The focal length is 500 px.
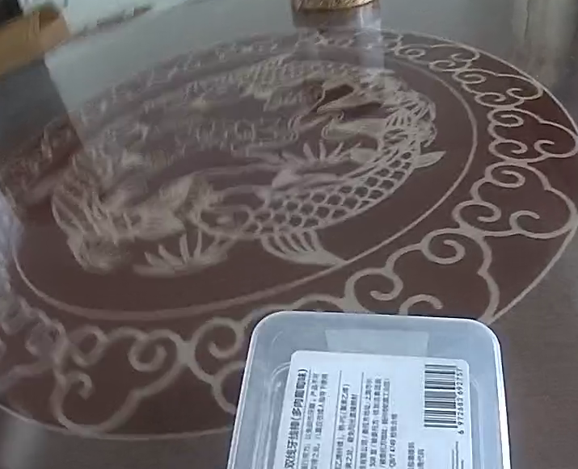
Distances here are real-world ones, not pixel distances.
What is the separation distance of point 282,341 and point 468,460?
53 millimetres

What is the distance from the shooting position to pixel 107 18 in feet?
8.91

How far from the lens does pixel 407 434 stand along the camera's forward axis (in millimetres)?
97

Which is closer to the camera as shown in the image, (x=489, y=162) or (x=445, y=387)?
(x=445, y=387)

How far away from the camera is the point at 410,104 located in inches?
10.37

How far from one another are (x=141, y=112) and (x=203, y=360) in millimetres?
220

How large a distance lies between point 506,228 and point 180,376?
0.13 meters

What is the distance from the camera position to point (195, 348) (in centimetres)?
16.8

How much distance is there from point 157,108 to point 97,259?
0.14 meters

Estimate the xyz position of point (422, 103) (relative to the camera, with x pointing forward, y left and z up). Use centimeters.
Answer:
(26.3, -7.0, 7.5)

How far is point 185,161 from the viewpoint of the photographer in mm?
262

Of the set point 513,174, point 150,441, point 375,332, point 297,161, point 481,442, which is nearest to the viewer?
point 481,442

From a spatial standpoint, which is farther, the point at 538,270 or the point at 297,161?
the point at 297,161

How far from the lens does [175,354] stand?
16.8 cm

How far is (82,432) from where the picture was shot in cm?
15.3

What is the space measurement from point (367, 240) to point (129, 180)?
14.2 cm

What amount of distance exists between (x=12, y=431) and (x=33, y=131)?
0.921 feet

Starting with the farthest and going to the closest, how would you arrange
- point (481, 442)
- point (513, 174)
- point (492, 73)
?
1. point (492, 73)
2. point (513, 174)
3. point (481, 442)

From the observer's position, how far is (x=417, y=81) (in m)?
0.28

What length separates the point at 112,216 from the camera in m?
0.24

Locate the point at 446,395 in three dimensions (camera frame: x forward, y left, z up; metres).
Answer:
(0.103, -0.035, -0.035)

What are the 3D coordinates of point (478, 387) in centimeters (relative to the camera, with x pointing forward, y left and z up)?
(10.3, -4.3, -3.4)
